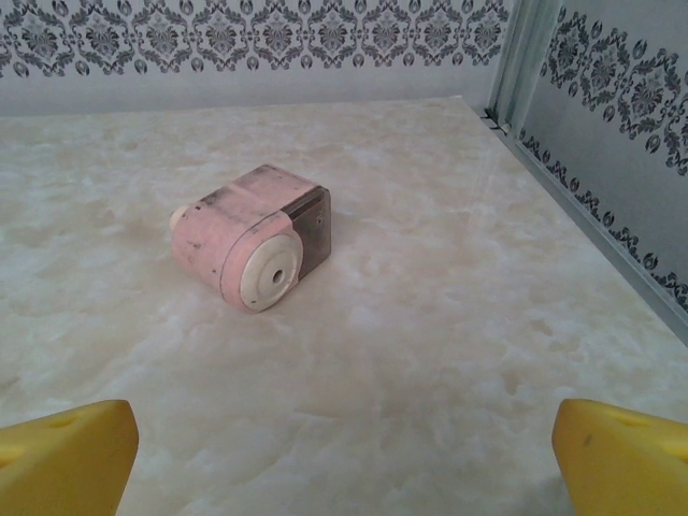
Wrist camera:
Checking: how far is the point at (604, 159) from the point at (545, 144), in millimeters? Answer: Approximately 95 mm.
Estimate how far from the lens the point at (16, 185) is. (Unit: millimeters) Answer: Approximately 354 mm.
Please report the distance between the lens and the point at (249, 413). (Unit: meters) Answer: Approximately 0.21 m.
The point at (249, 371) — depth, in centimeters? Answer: Approximately 23 cm.
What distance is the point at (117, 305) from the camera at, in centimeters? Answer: Approximately 26 cm.
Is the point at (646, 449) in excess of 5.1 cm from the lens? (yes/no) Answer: Yes.
